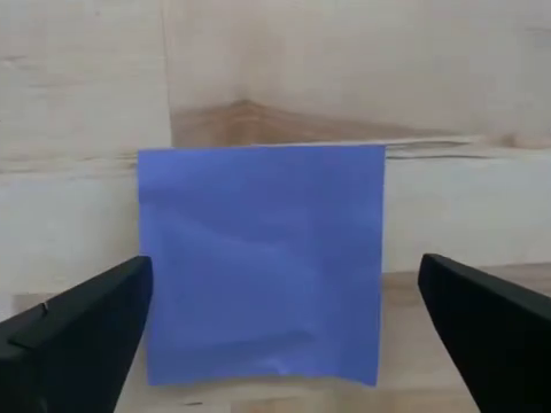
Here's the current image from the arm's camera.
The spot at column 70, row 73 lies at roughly 0.106 metres from the camera.
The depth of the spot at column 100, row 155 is 0.111 metres.
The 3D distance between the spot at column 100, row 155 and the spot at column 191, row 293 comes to 0.050 metres.
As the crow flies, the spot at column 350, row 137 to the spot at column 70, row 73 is 0.086 metres.
